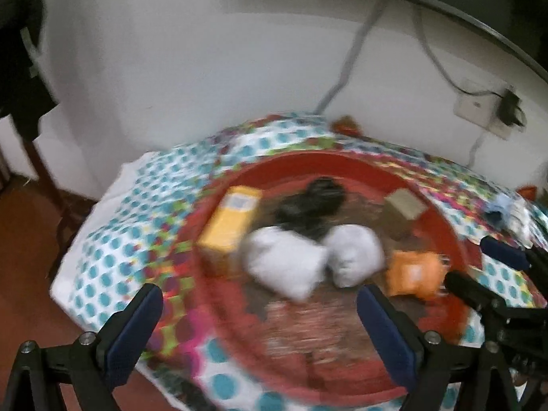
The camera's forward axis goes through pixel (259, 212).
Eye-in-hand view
Where would the orange toy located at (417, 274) be in the camera's coordinate system (x right, y up, z forward)? Give x, y, z in cm.
(15.7, -5.7, 20.4)
